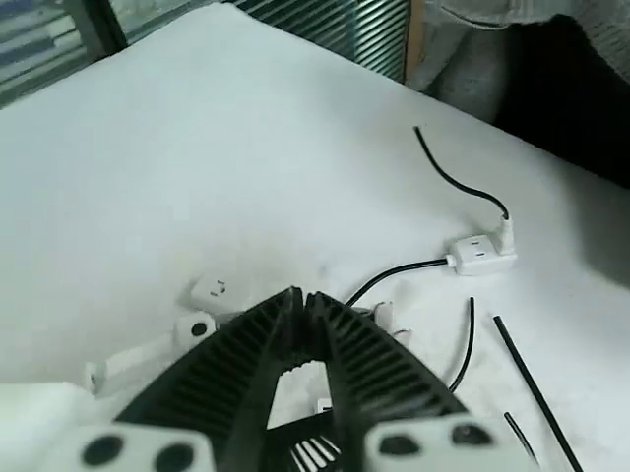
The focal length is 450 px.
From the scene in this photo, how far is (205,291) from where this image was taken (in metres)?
0.390

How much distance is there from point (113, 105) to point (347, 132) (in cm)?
30.3

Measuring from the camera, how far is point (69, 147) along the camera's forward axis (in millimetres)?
529

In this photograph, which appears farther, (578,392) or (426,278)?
(426,278)

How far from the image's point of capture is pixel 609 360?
13.10 inches

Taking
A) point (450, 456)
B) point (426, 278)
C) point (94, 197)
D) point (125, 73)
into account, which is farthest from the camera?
point (125, 73)

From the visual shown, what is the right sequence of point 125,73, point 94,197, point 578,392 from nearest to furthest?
point 578,392
point 94,197
point 125,73

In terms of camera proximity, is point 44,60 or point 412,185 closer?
point 412,185

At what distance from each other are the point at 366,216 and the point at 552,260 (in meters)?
0.165

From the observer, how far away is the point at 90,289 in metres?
0.406

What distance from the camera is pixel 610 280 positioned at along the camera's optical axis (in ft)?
1.215

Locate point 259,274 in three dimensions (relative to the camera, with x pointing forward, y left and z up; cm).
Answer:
(40.0, 4.5, -4.0)

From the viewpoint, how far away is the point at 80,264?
42.4 cm

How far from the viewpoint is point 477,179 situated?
0.447 metres

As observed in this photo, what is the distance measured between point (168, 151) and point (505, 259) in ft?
1.211

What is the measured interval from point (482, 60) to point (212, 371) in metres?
0.473

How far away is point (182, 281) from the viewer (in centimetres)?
40.4

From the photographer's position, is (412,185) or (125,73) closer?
(412,185)

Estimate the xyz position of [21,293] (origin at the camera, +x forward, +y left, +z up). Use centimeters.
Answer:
(41.0, 26.4, -5.7)

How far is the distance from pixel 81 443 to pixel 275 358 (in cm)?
5.0

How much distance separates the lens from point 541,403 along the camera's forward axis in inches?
12.43

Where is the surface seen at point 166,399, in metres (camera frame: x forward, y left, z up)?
(0.088, 0.028, -0.033)

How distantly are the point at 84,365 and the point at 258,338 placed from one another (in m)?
0.313
